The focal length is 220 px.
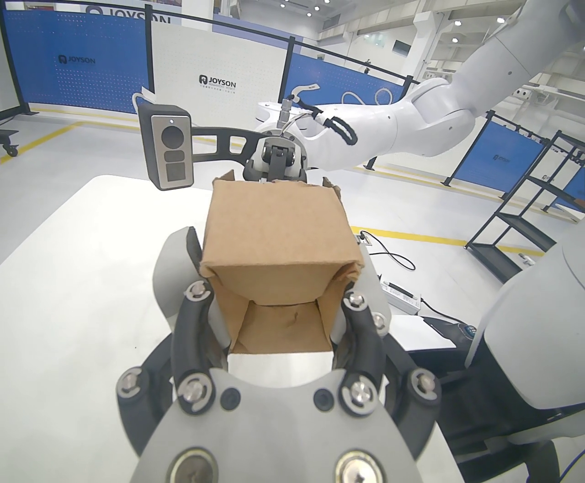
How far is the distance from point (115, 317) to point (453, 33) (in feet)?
22.01

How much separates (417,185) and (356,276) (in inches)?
143.17

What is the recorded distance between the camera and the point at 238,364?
0.27 metres

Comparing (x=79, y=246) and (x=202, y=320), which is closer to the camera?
(x=202, y=320)

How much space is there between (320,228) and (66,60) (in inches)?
138.68

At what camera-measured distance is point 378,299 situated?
0.10 metres

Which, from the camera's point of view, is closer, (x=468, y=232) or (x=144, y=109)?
(x=144, y=109)

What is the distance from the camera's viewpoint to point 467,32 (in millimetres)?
3628

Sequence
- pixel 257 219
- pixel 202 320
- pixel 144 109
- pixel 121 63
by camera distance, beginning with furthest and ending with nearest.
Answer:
pixel 121 63, pixel 144 109, pixel 257 219, pixel 202 320

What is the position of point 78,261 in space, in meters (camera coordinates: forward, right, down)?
(0.315, -0.303, 0.024)

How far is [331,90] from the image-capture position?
2.50m

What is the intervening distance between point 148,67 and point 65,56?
0.88m

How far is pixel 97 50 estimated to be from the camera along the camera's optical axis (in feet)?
6.59

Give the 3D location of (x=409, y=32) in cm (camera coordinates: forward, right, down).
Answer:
(420.3, 272.0, -447.0)

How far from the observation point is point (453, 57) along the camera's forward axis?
4.05 m

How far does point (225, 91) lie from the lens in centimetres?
239.9

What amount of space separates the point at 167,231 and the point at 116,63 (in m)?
2.94

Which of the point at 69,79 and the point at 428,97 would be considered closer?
the point at 428,97

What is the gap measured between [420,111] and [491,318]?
14.89 inches

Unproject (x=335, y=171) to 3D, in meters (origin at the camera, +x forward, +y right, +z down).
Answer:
(2.774, 0.709, -0.940)

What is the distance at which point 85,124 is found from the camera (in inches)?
89.58

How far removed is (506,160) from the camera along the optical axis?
3.09m

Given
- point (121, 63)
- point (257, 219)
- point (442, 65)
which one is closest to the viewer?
point (257, 219)
